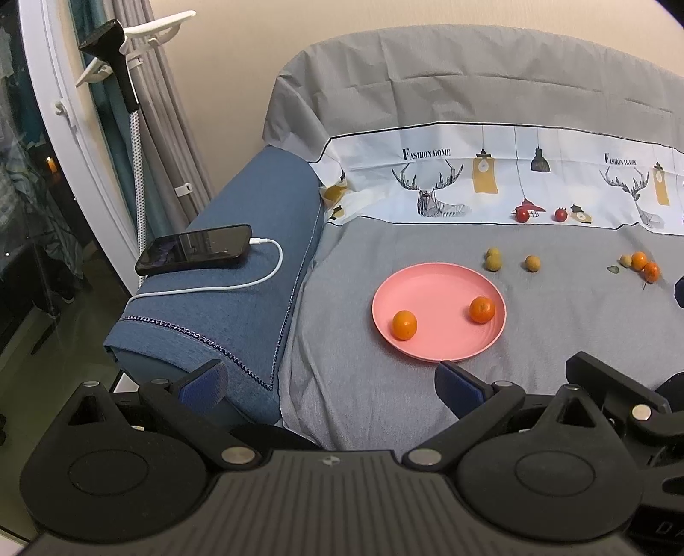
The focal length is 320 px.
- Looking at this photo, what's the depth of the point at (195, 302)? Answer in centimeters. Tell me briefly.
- 33.2cm, roughly.
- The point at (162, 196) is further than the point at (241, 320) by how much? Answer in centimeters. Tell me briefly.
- Roughly 46.5cm farther from the camera.
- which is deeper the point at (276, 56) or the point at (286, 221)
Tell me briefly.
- My answer is the point at (276, 56).
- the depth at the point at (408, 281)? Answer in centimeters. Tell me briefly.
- About 51.1cm.
